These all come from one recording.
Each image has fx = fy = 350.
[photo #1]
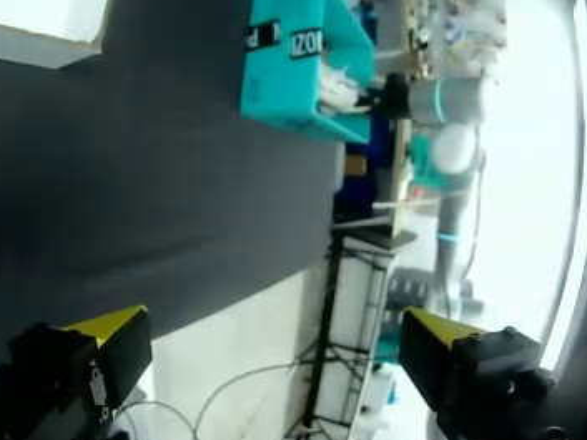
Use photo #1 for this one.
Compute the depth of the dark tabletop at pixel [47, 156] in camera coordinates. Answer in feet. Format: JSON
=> {"result_ft": 1.1}
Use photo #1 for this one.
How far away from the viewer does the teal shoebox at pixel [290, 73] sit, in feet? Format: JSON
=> {"result_ft": 1.9}
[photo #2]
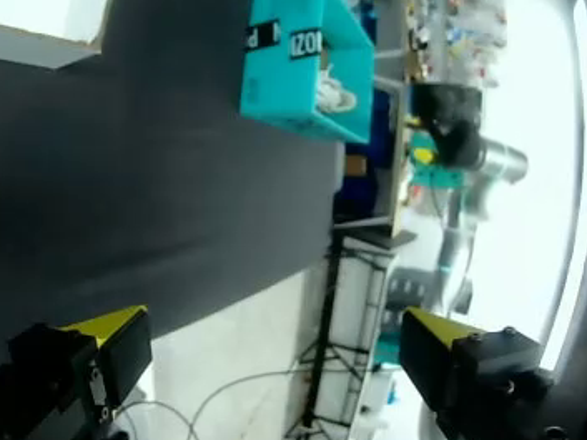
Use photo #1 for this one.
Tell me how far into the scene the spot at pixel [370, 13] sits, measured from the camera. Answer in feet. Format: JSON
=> {"result_ft": 8.9}
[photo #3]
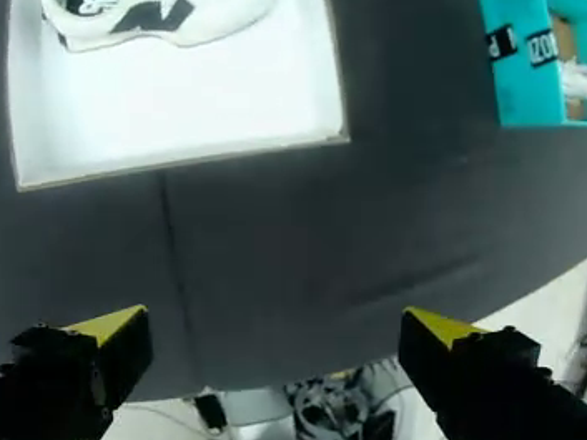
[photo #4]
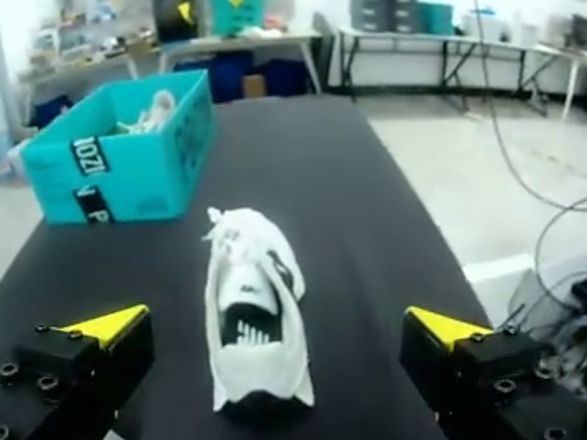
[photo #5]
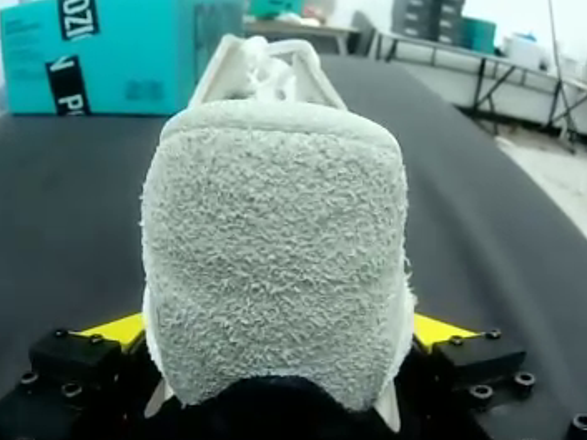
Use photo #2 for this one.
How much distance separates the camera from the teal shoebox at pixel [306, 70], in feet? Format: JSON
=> {"result_ft": 1.9}
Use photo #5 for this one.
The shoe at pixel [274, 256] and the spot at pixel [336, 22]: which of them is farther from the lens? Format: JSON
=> {"result": "spot at pixel [336, 22]"}
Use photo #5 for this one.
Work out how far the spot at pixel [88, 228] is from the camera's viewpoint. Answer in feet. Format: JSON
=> {"result_ft": 0.7}
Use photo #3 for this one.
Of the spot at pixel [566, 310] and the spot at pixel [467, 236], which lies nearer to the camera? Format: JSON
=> {"result": "spot at pixel [467, 236]"}
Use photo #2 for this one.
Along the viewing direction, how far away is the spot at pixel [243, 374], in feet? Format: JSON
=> {"result_ft": 7.9}
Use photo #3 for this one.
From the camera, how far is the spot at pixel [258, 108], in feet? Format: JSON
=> {"result_ft": 1.5}
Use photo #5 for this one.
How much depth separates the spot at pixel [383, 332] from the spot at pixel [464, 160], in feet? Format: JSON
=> {"result_ft": 0.9}
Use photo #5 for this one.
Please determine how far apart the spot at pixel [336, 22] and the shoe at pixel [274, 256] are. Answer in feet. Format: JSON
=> {"result_ft": 10.2}
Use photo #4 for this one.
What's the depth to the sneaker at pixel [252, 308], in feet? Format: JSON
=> {"result_ft": 1.1}
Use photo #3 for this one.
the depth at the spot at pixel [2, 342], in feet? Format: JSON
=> {"result_ft": 1.3}
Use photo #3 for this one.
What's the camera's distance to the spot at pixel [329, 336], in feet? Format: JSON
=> {"result_ft": 1.8}
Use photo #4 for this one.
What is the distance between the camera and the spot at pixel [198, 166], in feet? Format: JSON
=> {"result_ft": 2.2}
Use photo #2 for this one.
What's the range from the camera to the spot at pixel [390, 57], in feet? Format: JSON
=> {"result_ft": 9.1}
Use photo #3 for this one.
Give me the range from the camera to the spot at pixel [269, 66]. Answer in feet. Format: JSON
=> {"result_ft": 1.4}
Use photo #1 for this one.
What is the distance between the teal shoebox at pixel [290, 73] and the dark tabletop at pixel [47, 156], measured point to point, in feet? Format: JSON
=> {"result_ft": 1.4}
